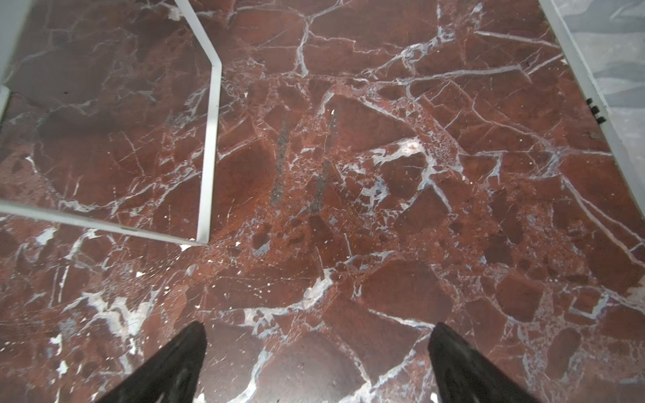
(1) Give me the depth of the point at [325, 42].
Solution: 10.6in
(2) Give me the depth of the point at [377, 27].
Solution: 10.5in
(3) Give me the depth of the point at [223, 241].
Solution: 8.6in
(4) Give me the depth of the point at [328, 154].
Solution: 9.1in
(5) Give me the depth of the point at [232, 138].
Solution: 9.7in
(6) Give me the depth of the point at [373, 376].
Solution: 7.1in
